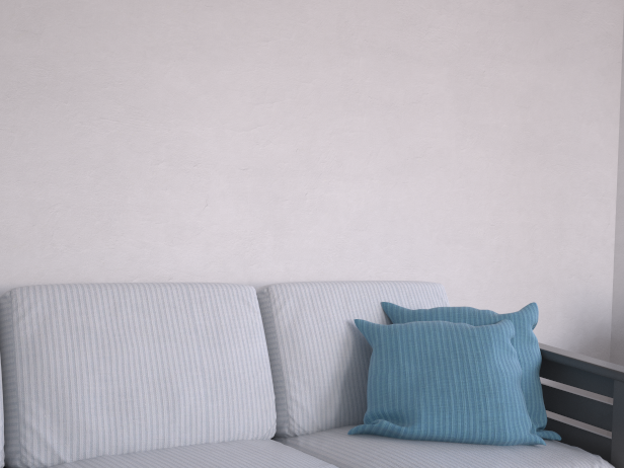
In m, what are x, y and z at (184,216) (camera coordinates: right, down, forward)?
(-0.34, -0.05, 2.40)

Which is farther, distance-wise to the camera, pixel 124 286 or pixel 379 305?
pixel 379 305

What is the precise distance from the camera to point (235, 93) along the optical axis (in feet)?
8.12

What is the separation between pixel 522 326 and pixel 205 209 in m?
0.91

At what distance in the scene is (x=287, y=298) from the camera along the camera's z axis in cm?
237

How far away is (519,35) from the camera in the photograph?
3142mm

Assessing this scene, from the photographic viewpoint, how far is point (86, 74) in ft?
7.27

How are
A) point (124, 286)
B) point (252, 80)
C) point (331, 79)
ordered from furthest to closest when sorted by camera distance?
point (331, 79)
point (252, 80)
point (124, 286)

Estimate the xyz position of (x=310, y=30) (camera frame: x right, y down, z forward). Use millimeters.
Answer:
(-5, -597, 2615)

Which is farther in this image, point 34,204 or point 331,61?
point 331,61

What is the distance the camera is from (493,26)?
3.06 m

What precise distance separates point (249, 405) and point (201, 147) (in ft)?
2.31

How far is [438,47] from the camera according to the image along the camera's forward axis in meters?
2.92

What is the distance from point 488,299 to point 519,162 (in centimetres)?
49

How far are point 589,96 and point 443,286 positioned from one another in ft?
3.71

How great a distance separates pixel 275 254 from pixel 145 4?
785 mm

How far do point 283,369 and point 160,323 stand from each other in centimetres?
36

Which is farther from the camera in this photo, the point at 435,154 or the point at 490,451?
the point at 435,154

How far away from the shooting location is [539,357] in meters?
2.42

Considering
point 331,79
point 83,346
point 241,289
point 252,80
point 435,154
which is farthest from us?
point 435,154

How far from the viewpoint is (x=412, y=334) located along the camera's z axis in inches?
92.5

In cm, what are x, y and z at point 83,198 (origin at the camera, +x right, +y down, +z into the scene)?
(-57, -9, 223)

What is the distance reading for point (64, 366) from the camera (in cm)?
195
